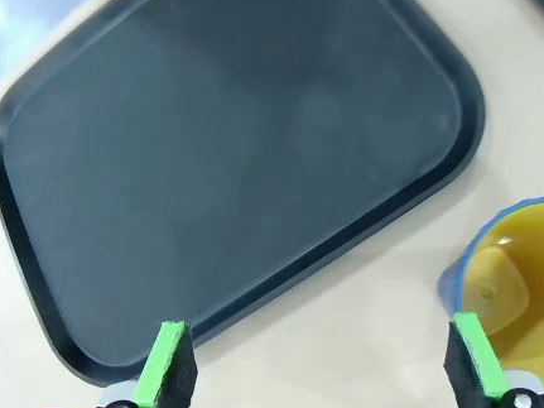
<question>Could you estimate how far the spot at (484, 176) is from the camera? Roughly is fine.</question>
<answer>around 26 cm</answer>
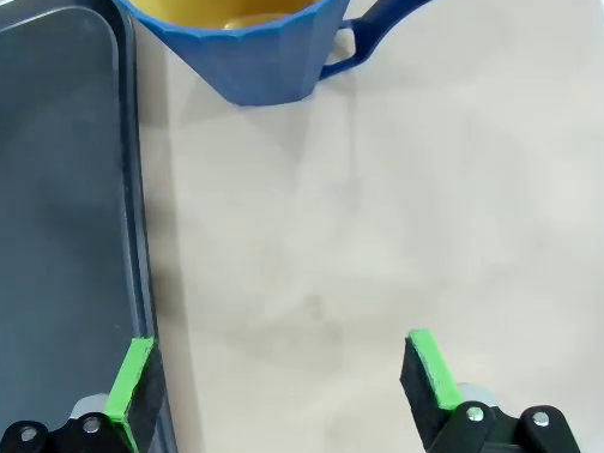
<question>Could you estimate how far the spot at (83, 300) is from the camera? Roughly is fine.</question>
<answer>around 22 cm</answer>
